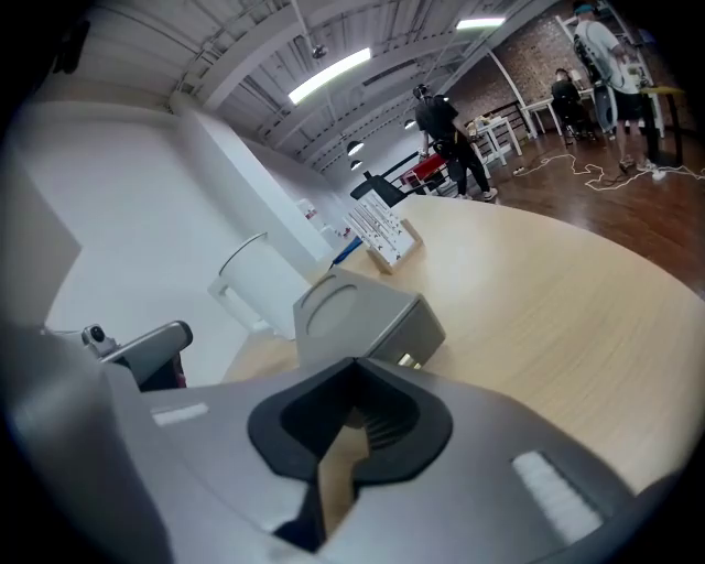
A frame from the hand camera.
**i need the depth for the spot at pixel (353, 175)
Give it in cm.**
478.4 cm.

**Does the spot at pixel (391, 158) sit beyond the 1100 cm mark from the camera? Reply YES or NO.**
NO.

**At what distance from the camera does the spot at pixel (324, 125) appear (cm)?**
344.4 cm.

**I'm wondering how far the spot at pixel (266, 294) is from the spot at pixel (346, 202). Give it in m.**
5.337 m.

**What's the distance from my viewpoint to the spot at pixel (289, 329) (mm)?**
342 mm.

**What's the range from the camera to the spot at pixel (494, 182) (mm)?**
1848 mm.

